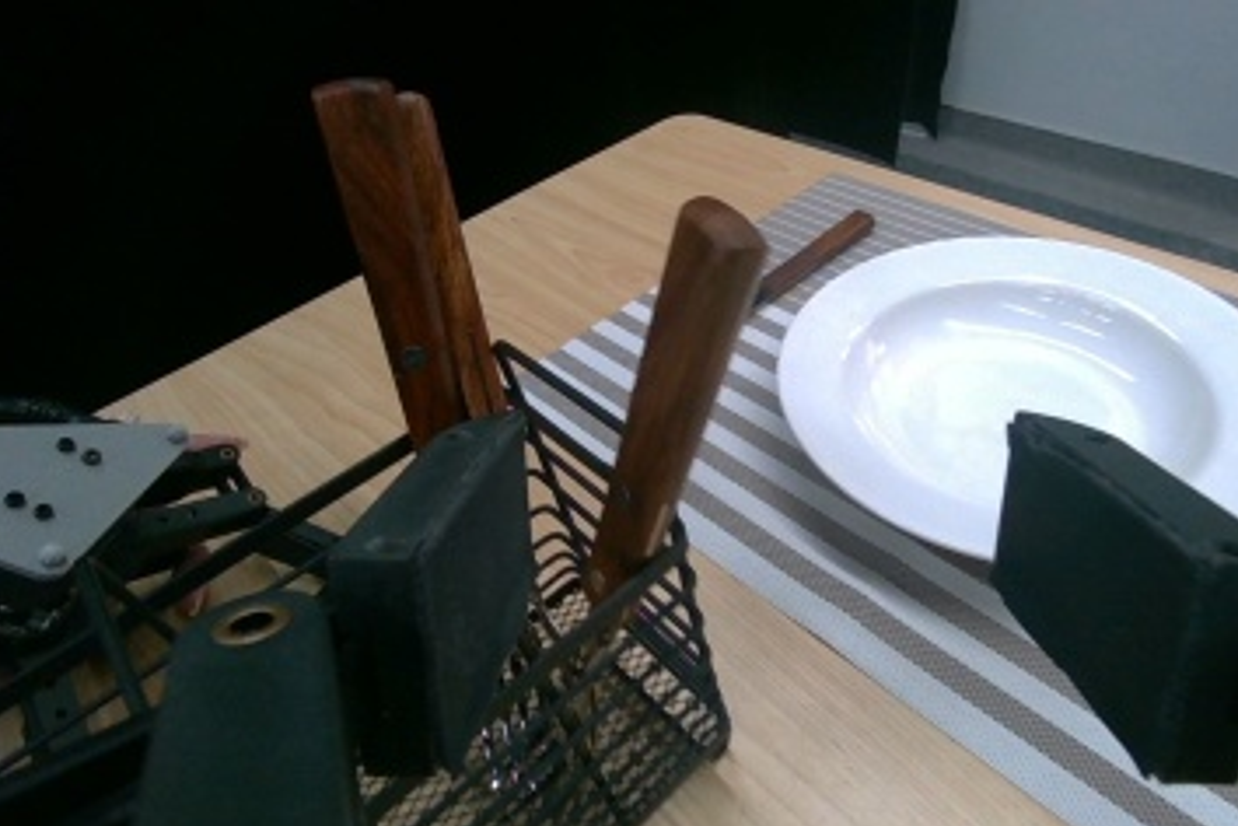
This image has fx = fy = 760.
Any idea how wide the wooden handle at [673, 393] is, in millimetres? That'd be about 15 mm.
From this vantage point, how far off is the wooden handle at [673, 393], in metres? Estimated at 0.131 m.
